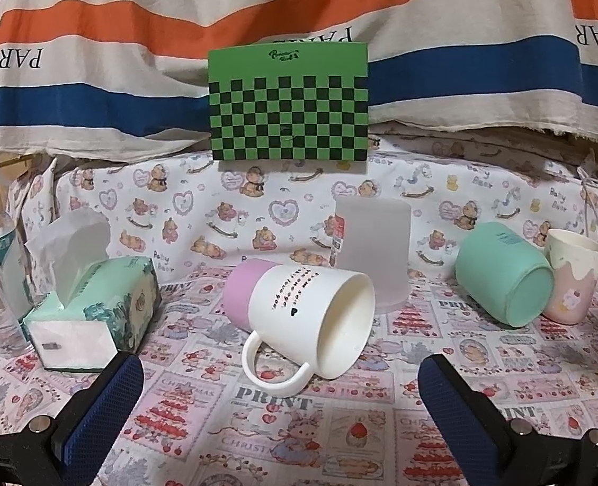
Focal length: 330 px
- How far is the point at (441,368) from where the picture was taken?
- 0.090 metres.
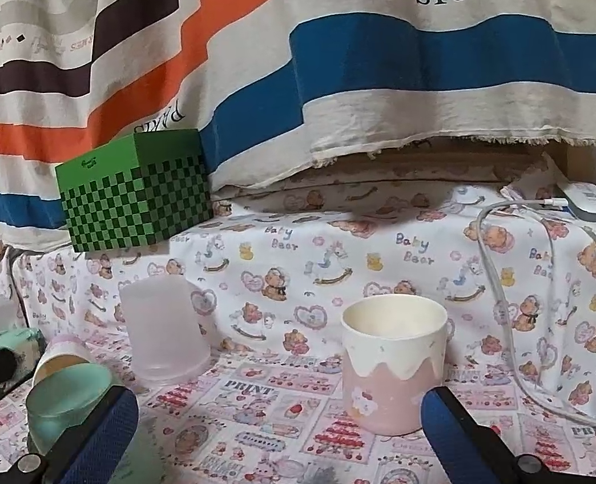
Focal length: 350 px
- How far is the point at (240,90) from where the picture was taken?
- 0.353 metres.
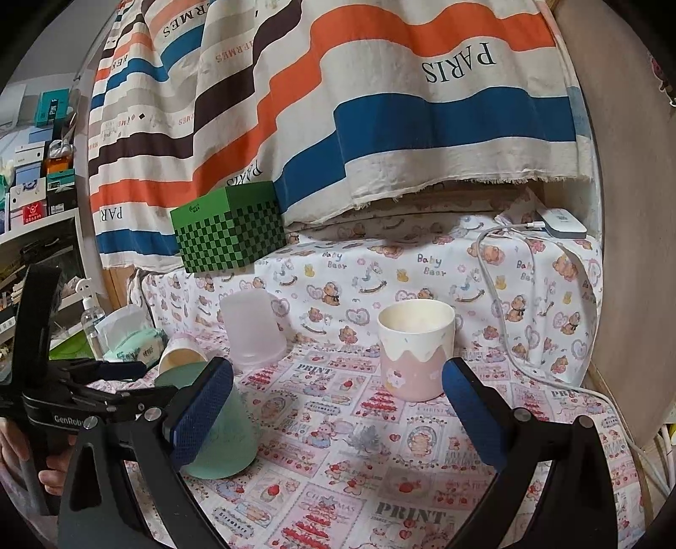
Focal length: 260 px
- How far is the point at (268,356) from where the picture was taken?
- 0.379 metres.
